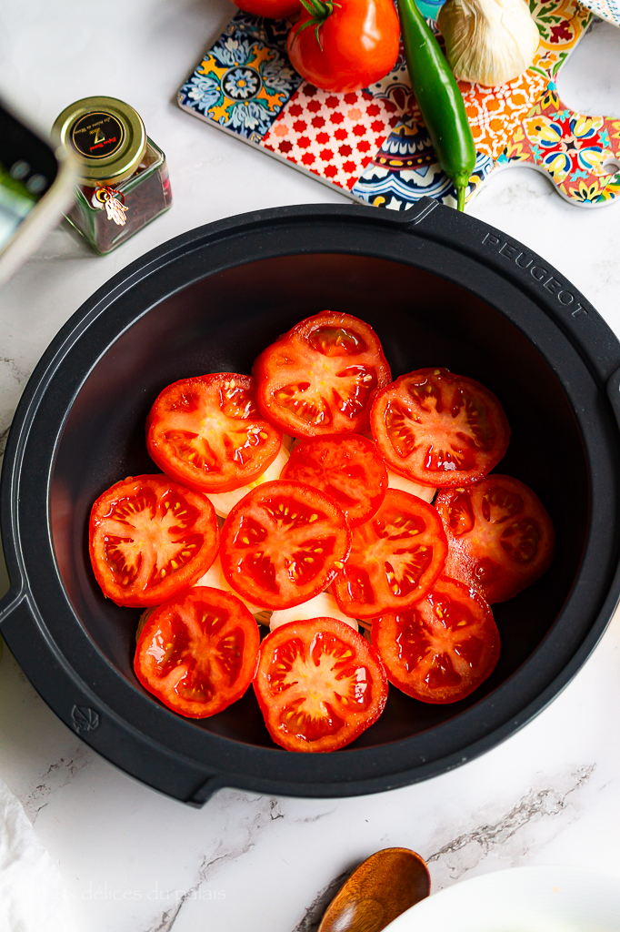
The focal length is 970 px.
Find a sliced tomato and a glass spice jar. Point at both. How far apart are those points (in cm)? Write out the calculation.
Sliced tomato: pixel (318, 685), depth ≈ 48.8 cm
Glass spice jar: pixel (113, 171), depth ≈ 52.5 cm
Offset in the image plane ≈ 29.0 cm
Depth offset = 52.5 − 48.8 = 3.7 cm
Total distance = √(offset in the image plane² + depth offset²) = √(29.0² + 3.7²) = 29.2 cm
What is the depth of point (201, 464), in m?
0.522
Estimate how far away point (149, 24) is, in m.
0.602
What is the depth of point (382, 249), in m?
0.496
